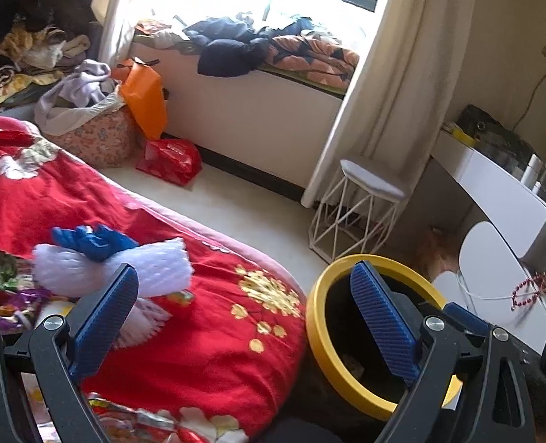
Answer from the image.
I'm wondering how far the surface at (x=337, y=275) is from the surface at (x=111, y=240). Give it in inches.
approx. 11.3 inches

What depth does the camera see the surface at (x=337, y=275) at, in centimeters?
approx. 36.9 centimeters

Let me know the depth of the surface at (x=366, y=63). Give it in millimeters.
approx. 939 millimeters

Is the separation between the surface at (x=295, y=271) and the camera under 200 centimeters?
yes

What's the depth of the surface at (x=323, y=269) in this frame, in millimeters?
approx. 1198 millimeters

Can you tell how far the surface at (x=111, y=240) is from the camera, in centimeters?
approx. 19.6 centimeters

